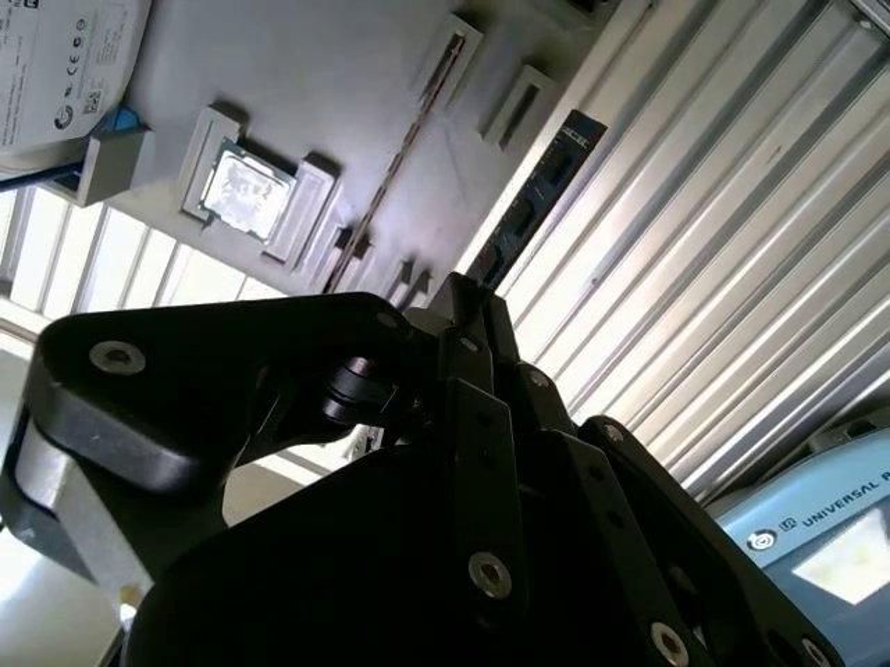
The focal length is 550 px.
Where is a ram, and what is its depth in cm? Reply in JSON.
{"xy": [541, 207], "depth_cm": 14.6}
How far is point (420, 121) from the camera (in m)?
0.25
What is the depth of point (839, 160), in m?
0.26
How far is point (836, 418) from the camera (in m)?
0.33
